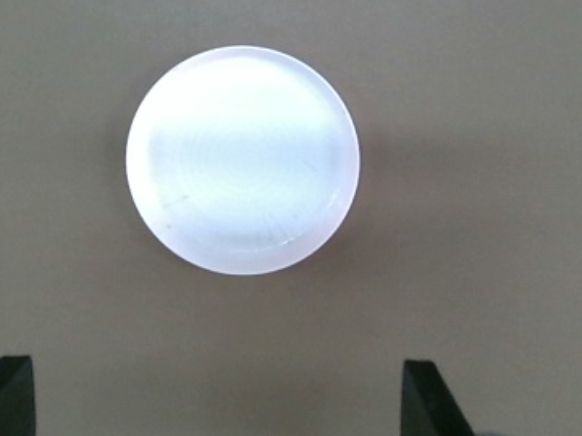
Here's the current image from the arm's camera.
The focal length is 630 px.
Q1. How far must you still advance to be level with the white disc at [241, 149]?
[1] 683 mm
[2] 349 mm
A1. [2]

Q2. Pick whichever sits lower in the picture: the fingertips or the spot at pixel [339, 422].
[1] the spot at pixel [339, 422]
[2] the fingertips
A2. [1]

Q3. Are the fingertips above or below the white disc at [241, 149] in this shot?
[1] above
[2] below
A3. [2]

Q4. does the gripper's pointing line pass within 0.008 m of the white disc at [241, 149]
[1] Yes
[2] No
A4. [2]

